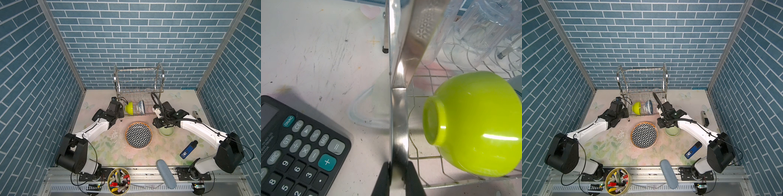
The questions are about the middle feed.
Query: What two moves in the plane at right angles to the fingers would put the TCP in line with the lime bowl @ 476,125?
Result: Right by 2.4 inches; up by 1.0 inches.
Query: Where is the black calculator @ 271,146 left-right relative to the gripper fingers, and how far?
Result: Left by 6.7 inches.
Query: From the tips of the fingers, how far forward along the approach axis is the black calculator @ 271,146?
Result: 2.5 inches.
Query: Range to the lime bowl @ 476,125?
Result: 3.7 inches.
